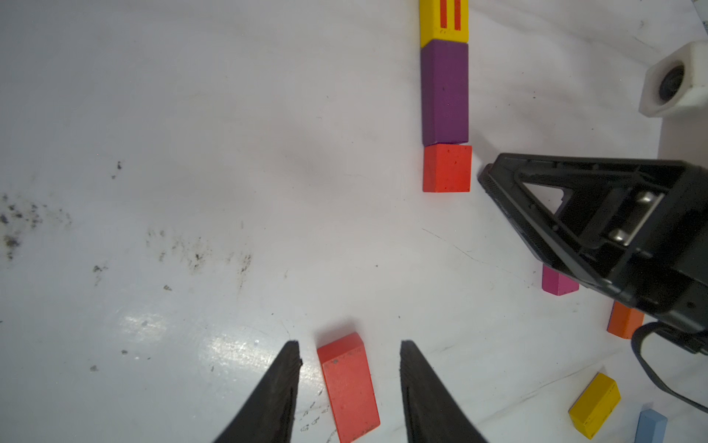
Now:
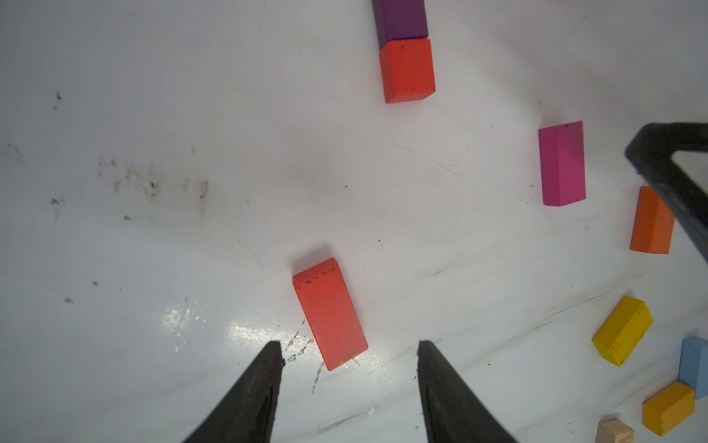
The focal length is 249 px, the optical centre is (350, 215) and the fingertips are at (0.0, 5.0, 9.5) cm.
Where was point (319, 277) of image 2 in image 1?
[345, 356]
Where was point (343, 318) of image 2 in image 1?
[361, 395]
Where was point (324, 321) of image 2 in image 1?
[344, 398]
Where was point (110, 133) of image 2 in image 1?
[164, 204]
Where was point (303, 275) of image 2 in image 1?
[329, 351]
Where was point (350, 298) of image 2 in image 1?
[369, 374]
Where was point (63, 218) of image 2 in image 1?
[102, 285]
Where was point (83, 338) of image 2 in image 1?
[103, 408]
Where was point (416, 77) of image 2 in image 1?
[455, 178]
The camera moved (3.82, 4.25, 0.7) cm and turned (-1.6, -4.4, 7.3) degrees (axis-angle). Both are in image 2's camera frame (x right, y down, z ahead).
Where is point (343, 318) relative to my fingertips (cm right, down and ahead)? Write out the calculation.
Same point in image 1: (361, 395)
Lens distortion: small
Without the rotation = (361, 395) rotated by (1.6, 4.4, -7.3) degrees = (402, 382)
Shift in y = 382 - 318 = 64 px
Pixels from centre = 382 - 215 = 167 px
Depth = (focal length × move down - pixels from centre × move ahead) / shift = (249 × 4.25 - 167 × 0.7) / 64 = (1058.25 - 116.9) / 64 = 941.35 / 64 = 14.7 cm
Right of the camera ≈ -0.5 cm
Down from the camera ≈ 5.7 cm
Offset = (right, down, depth) - fingertips = (-0.5, 5.7, 14.7) - (0.0, 5.0, 9.5) = (-0.5, 0.7, 5.2) cm
Would closing now pinch that exact spot? no
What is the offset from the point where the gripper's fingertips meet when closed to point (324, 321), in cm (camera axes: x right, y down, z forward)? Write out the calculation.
Same point in image 1: (344, 398)
Lens distortion: small
Without the rotation = (344, 398) rotated by (1.6, 4.4, -7.3) degrees = (386, 386)
Shift in y = 386 - 321 = 65 px
Pixels from centre = 386 - 215 = 171 px
Depth = (focal length × move down - pixels from centre × move ahead) / shift = (249 × 4.25 - 171 × 0.7) / 65 = (1058.25 - 119.7) / 65 = 938.55 / 65 = 14.4 cm
Right of the camera ≈ -1.5 cm
Down from the camera ≈ 5.8 cm
Offset = (right, down, depth) - fingertips = (-1.5, 5.8, 14.4) - (0.0, 5.0, 9.5) = (-1.5, 0.8, 4.9) cm
Would closing now pinch that exact spot? no
